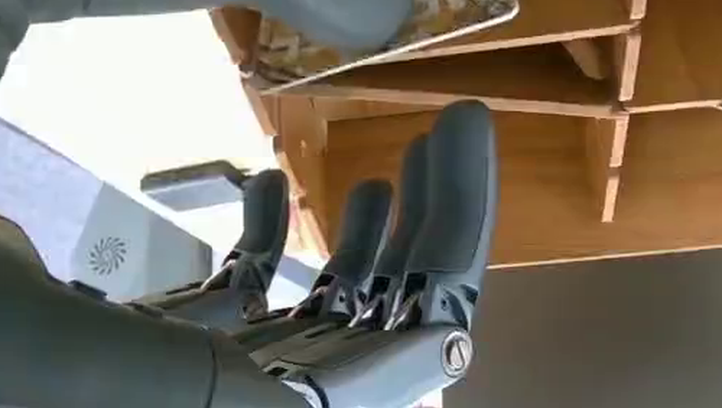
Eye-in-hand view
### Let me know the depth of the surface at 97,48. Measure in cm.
34.6

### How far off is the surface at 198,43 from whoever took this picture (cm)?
34.1

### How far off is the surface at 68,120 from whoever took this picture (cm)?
41.0

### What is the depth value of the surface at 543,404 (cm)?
27.2

